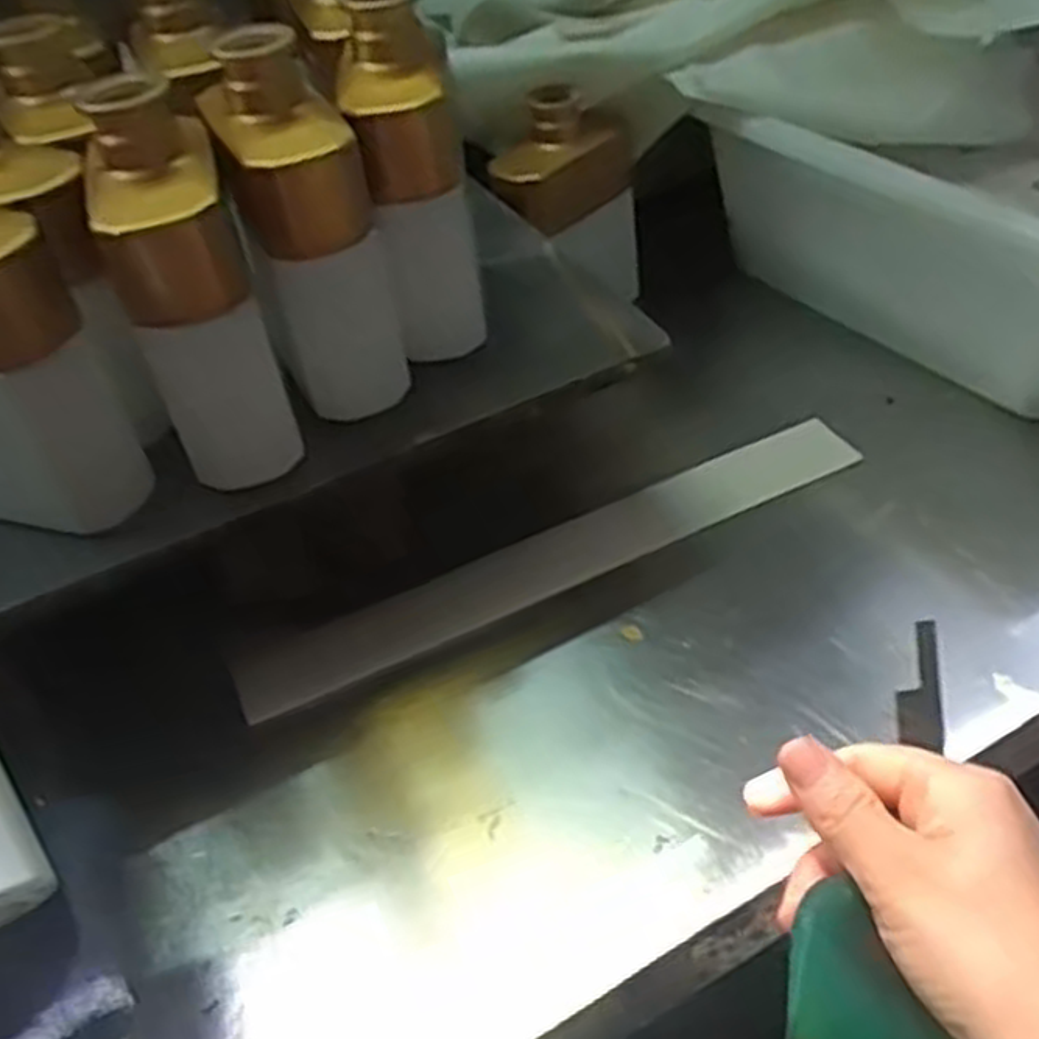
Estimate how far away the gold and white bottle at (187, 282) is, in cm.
45.5
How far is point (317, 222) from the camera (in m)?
0.461
